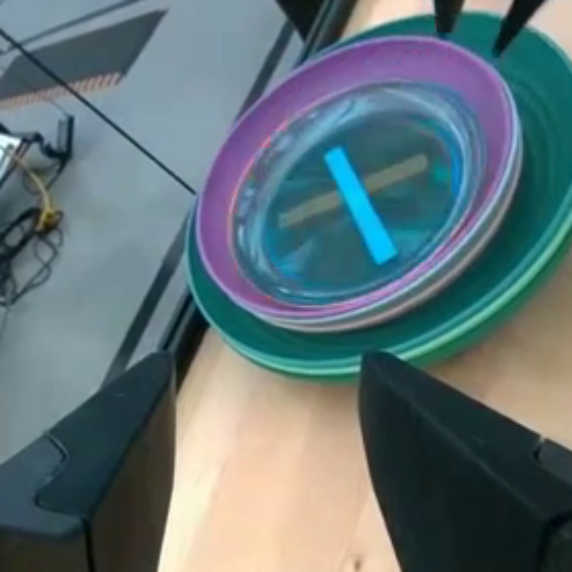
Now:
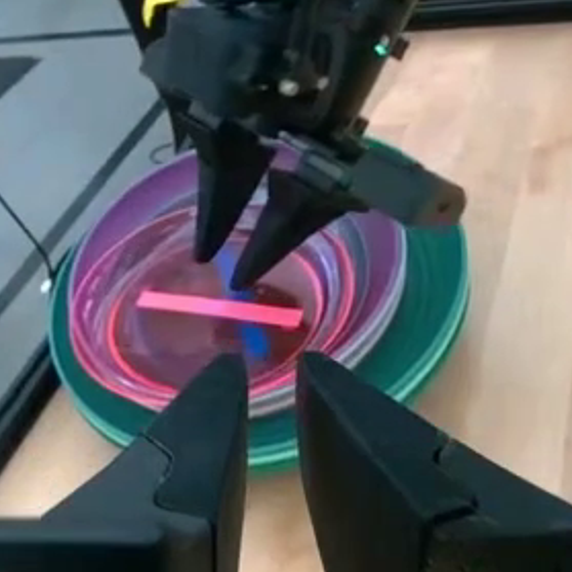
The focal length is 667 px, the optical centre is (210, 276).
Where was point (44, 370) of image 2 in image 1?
[192, 308]
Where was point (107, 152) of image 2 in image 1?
[246, 87]
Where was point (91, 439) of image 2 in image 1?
[244, 369]
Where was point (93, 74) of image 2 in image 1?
[218, 12]
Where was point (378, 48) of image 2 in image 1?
moved
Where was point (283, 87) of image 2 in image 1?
moved
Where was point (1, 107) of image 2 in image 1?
[138, 67]
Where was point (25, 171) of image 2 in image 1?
[173, 124]
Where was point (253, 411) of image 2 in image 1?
[378, 315]
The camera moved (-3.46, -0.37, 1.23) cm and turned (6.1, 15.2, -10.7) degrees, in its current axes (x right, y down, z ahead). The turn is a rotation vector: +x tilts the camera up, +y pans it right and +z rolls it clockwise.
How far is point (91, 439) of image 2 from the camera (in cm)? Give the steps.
Match in image 1: (244, 369)
Lens distortion: small
With the camera's turn undone = (244, 369) rotated by (-6.1, -15.2, 10.7) degrees = (39, 434)
Disparity in x = 39 − 91 = -52 px
Pixels from centre = 39 − 210 = -171 px
Depth = (focal length × move right − pixels from centre × move ahead) ÷ disparity = (667 × (-3.46) − (-171) × 1.23) ÷ (-52) = (-2307.82 − (-210.33)) ÷ (-52) = -2097.49 ÷ (-52) = 40.3 cm
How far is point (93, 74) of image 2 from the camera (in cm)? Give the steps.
Match in image 1: (218, 12)
Lens distortion: small
With the camera's turn undone = (218, 12) rotated by (-6.1, -15.2, 10.7) degrees = (84, 76)
Disparity in x = 84 − 93 = -9 px, too small to triangulate
Depth ≈ 284.3 cm
